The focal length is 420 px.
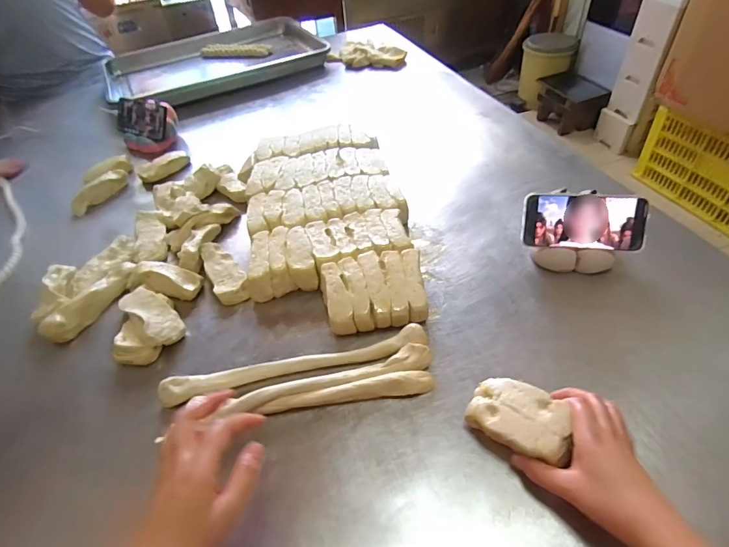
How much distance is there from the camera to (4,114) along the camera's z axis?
1.253m

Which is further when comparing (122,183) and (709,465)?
(122,183)

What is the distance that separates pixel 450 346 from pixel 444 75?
2.771 ft

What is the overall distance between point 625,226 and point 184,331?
0.605 metres

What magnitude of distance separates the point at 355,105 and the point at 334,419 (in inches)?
31.88

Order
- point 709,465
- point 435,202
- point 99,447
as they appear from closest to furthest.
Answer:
point 709,465
point 99,447
point 435,202

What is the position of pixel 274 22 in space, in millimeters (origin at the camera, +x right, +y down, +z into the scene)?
(-296, -826, 1407)

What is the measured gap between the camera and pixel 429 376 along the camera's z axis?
486 mm

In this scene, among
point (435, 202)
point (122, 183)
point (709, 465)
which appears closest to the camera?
point (709, 465)

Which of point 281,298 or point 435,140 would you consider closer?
point 281,298

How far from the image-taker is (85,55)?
1284mm

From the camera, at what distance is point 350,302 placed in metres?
0.531

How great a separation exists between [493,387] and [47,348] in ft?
1.819

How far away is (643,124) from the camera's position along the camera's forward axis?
1872mm

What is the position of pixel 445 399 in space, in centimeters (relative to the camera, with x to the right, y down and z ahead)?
(9.1, 14.2, 47.6)

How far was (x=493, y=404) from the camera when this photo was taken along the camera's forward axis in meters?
0.426

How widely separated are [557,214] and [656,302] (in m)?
0.168

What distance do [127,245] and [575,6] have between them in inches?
100.10

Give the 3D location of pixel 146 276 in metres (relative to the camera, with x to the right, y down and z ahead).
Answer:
(-0.307, 0.004, 0.606)

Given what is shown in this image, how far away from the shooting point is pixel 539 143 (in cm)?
83.3

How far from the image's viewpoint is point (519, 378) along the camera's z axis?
0.479 m

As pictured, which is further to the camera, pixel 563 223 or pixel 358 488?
pixel 563 223

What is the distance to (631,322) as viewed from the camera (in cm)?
52.3
